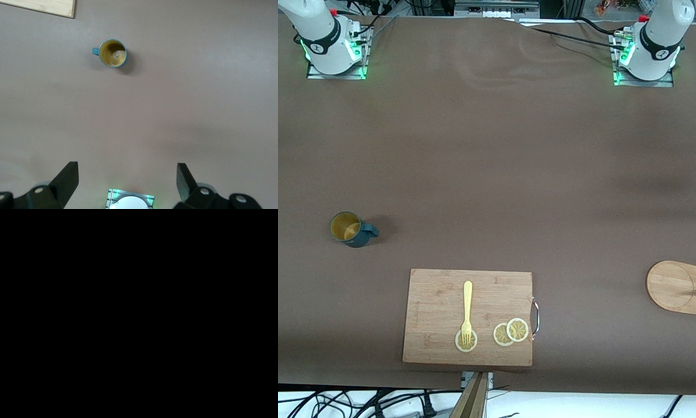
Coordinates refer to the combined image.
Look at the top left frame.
1. How long would a straight line from the spot at pixel (153, 141) to the cup @ (113, 53) be?
a. 61.9 cm b. 35.4 cm c. 20.3 cm
b.
2. How far into the scene is the spot at pixel (33, 8), counting from the camera?
a. 55.1 cm b. 27.2 cm
a.
3. Give me the range from the camera to the cup @ (113, 53).
a. 12.8 cm b. 6.0 cm c. 27.4 cm d. 58.3 cm
d.
4. Give me the depth of the spot at pixel (74, 165).
a. 14.4 cm b. 23.4 cm
a.
5. The spot at pixel (101, 15) is how far from the camera?
a. 28.3 cm b. 110.7 cm c. 56.0 cm d. 218.9 cm
c.
